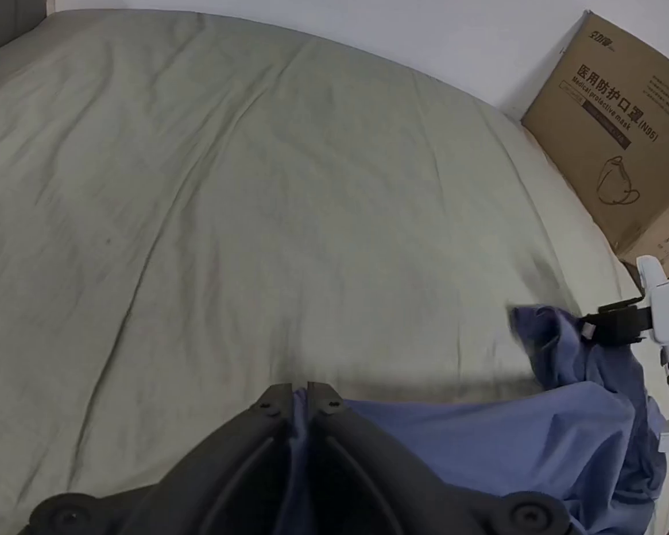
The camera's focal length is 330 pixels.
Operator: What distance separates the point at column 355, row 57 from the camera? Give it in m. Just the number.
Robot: 0.667
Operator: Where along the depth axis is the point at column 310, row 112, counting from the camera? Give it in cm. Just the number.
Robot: 41.5
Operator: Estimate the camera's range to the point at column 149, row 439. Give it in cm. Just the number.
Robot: 14.7
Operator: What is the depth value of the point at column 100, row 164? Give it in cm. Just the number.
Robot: 23.9
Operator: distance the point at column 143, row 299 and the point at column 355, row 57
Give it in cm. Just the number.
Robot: 72.5
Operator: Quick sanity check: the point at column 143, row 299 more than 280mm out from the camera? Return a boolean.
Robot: false
